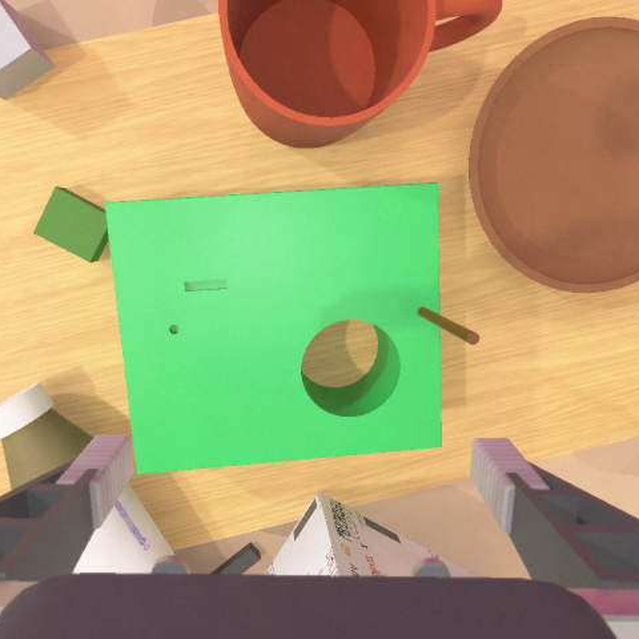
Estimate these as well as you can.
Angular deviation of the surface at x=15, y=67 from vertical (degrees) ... 1 degree
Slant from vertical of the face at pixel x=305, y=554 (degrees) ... 0 degrees
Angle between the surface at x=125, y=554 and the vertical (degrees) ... 53 degrees
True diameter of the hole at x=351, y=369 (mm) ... 46 millimeters
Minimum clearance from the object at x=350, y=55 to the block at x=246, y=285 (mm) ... 20 millimeters
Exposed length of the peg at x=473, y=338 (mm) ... 58 millimeters
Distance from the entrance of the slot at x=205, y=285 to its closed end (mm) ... 3 millimeters
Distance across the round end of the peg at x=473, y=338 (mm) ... 4 millimeters
